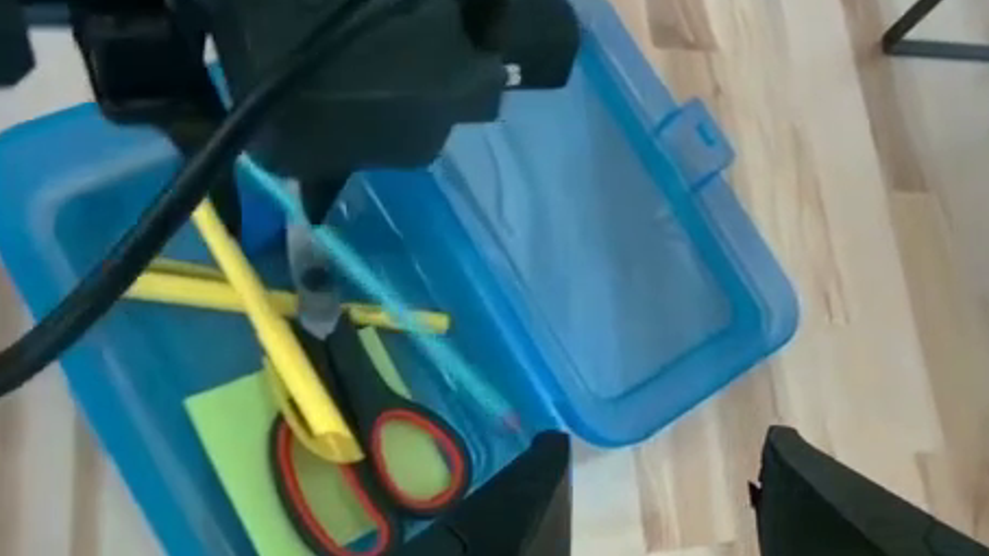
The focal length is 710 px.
Prompt: Is the tray seen at <129, 430> within a radius of 410 millimeters around the gripper fingertips? Return JSON.
Response: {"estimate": true}

